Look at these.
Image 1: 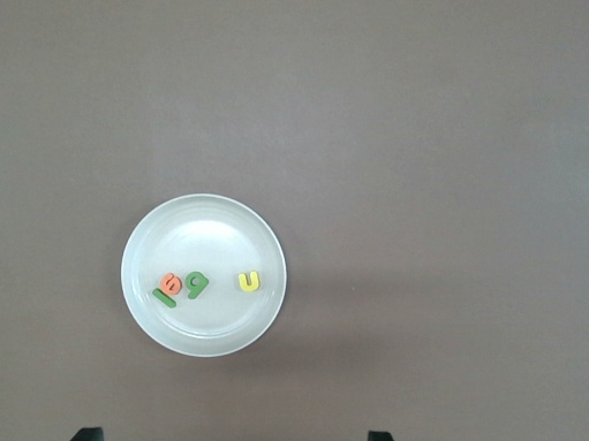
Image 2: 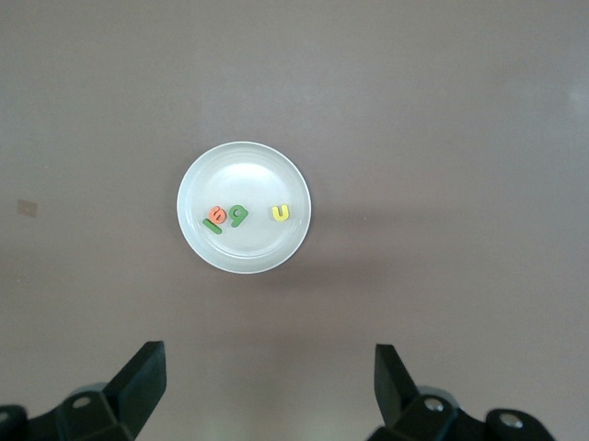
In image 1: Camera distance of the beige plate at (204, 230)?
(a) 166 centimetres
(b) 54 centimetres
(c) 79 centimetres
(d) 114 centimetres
(b) 54 centimetres
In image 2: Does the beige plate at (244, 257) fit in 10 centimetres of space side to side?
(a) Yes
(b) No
(b) No
